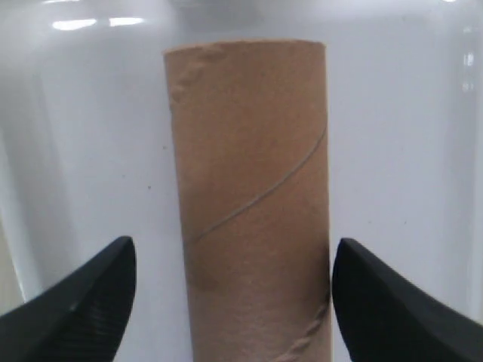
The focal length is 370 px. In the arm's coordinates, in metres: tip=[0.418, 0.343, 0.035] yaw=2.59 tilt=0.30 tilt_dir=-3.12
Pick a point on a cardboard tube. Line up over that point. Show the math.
Cardboard tube: pixel (249, 103)
Where the gripper would land: (238, 263)
Error right in the image ~ -0.005 m, after correcting for the viewing angle (in raw pixels, the point is right of the landing spot)
Error up in the image ~ 0.051 m
Image right, in the arm's axes = (cos(yaw), sin(yaw)) = (cos(2.59), sin(2.59)) = (-0.852, 0.524)
Image up, in the arm's axes = (-sin(yaw), cos(yaw)) = (-0.524, -0.852)
Move = error right * image right + error up * image up = -0.005 * (-0.852, 0.524) + 0.051 * (-0.524, -0.852) = (-0.022, -0.046) m
New position = tip + move = (0.418, 0.343) + (-0.022, -0.046) = (0.396, 0.297) m
Length of the move = sqrt((-0.022)**2 + (-0.046)**2) = 0.051 m
Lined up before the move (within 0.02 m)? 0.051 >= 0.02, so no
